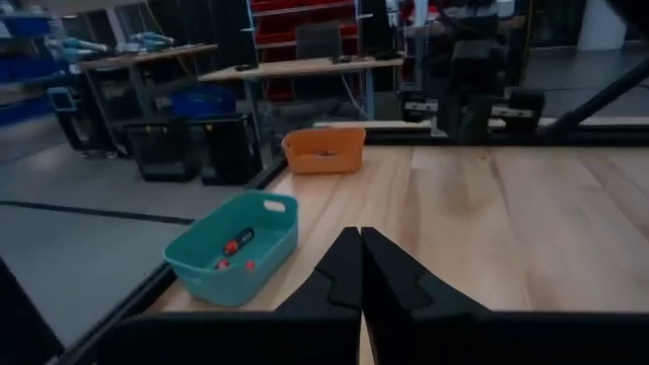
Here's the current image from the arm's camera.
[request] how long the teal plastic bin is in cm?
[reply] about 16.1 centimeters
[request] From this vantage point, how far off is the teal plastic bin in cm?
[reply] about 45.9 centimeters
